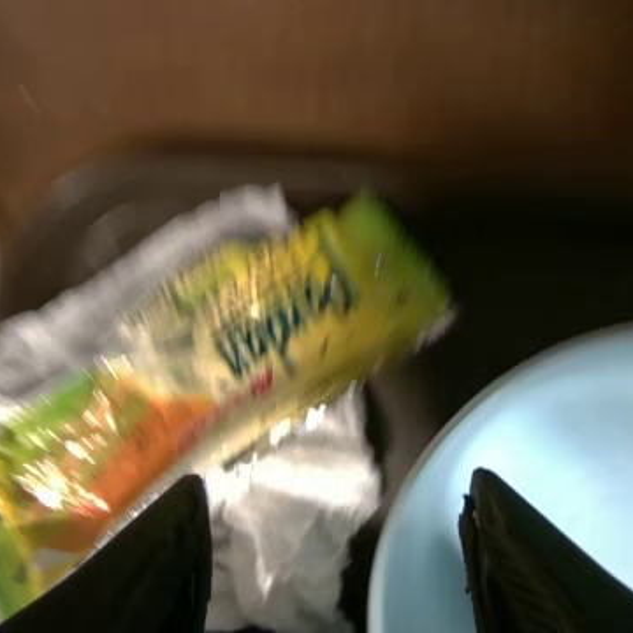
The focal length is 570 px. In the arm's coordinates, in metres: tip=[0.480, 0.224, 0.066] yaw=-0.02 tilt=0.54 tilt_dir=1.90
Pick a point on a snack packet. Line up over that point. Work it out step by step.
Snack packet: pixel (280, 319)
Going straight down, the gripper lands at: (370, 462)
Offset right in the image: about -0.022 m
Offset up in the image: about 0.038 m
Image right, in the arm's axes = (cos(yaw), sin(yaw)) = (cos(-0.02), sin(-0.02)) = (1.000, -0.020)
Image up, in the arm's axes = (-sin(yaw), cos(yaw)) = (0.020, 1.000)
Move = offset right * image right + offset up * image up = -0.022 * (1.000, -0.020) + 0.038 * (0.020, 1.000) = (-0.021, 0.038) m
Goal = tip + move = (0.480, 0.224) + (-0.021, 0.038) = (0.459, 0.262) m
Distance to move = sqrt((-0.021)^2 + 0.038^2) = 0.043 m
Lined up already (within 0.02 m)? 0.043 >= 0.02, so no
